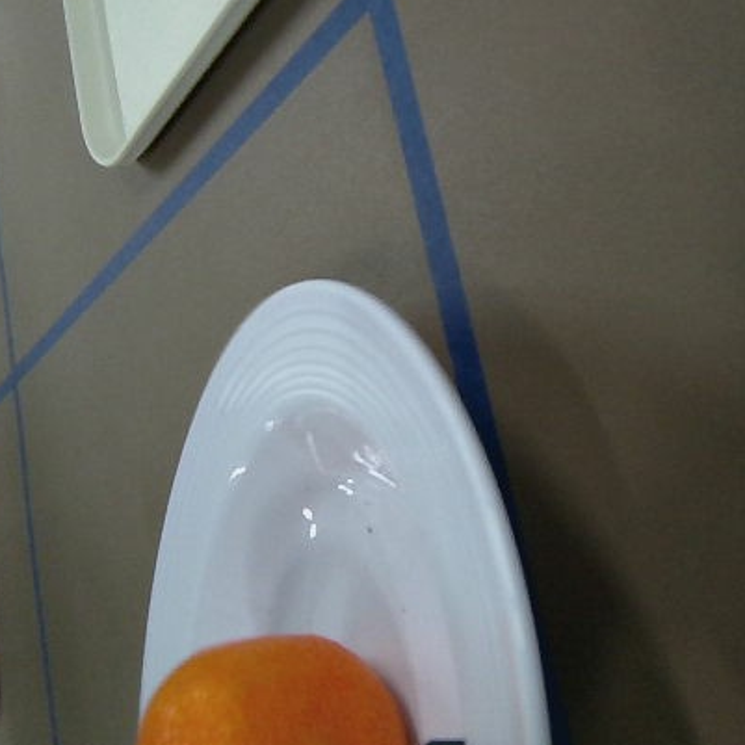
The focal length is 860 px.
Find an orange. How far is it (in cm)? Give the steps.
Pixel: (264, 703)
Edge pixels: (149, 704), (396, 704)
Span in the image = 396 − 149 = 247 px
Actual span ≈ 5.6 cm
Depth = focal length × actual span / span in the image = 860 × 5.6 / 247 = 19.5 cm
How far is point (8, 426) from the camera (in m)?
0.548
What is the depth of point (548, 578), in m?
0.195
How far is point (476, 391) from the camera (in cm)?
21.1
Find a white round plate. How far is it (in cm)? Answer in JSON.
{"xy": [335, 504], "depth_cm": 22.5}
